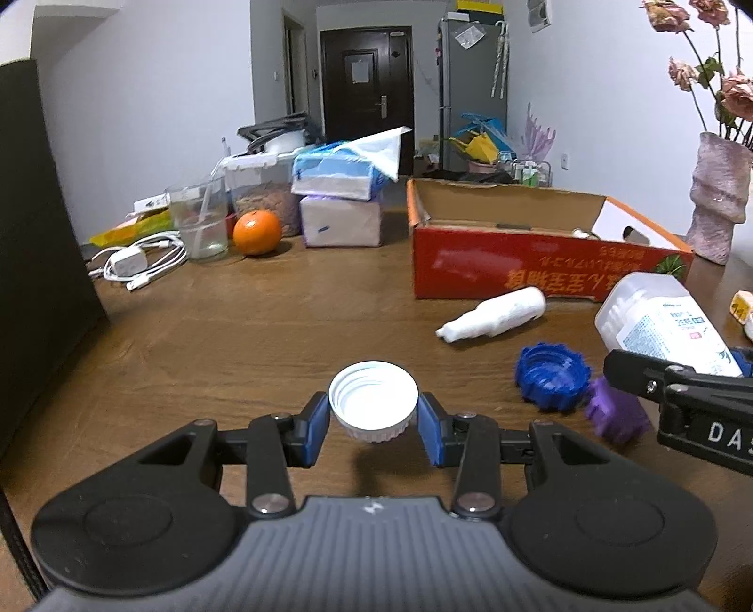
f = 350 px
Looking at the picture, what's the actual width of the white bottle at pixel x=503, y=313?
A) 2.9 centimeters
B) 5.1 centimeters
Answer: A
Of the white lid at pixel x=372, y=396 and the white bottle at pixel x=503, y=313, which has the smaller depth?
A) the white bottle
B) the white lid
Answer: B
